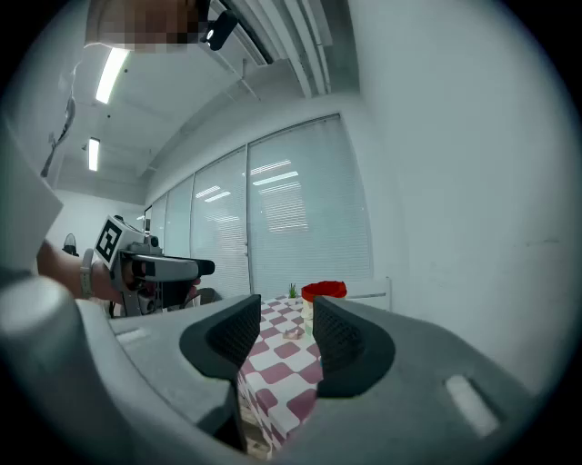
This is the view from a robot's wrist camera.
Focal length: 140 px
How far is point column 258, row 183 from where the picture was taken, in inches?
55.2 inches
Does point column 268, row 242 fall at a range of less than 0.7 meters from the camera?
nope
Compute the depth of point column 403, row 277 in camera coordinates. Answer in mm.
789 millimeters
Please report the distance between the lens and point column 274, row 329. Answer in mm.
532 millimeters
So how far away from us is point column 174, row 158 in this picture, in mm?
2381 millimeters
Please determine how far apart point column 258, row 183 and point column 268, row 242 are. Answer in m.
0.643 meters
